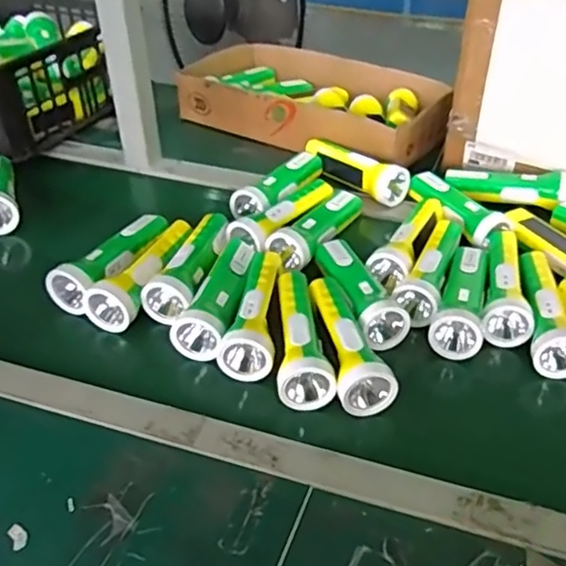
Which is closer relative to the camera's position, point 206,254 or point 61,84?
point 206,254

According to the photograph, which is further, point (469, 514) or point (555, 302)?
point (555, 302)

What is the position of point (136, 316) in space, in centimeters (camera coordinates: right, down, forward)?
(-15.5, 3.7, 66.7)

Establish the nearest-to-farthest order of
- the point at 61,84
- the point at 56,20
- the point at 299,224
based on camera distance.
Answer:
1. the point at 299,224
2. the point at 61,84
3. the point at 56,20

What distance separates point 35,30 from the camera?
1.177 m

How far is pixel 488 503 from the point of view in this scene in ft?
1.561

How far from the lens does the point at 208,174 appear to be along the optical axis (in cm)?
97.0

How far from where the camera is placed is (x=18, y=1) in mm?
1313

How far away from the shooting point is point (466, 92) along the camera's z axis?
86.3cm

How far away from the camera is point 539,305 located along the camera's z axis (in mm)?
623

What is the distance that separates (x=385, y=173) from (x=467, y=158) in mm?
160

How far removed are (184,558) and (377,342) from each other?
10.99 inches

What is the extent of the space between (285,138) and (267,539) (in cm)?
67.6

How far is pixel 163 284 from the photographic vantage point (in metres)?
0.668

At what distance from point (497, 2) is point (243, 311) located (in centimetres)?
51.8

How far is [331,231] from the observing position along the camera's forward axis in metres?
0.779

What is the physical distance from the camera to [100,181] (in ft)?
3.738

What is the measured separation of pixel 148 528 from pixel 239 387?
0.191 m

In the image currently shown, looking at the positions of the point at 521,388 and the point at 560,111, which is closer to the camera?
the point at 521,388

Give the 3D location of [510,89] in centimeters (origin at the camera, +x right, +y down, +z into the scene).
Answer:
(30.9, -26.1, 84.2)

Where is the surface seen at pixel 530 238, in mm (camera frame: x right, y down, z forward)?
(301, -54, 735)

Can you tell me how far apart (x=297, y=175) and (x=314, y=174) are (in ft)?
0.105

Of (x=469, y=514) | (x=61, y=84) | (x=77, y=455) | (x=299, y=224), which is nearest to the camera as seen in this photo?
(x=469, y=514)
